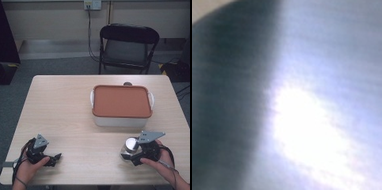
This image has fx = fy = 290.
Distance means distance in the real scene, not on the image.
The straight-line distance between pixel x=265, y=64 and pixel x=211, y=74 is 1.4 cm.
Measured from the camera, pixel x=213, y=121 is 6.5 cm away.
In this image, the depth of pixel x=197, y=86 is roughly 7.1 cm.
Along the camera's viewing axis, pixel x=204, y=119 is 6.6 cm out.
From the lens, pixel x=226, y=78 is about 7.2 cm away.
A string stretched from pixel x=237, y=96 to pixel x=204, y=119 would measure 0.9 cm.
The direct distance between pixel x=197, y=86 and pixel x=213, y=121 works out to 1.1 cm.
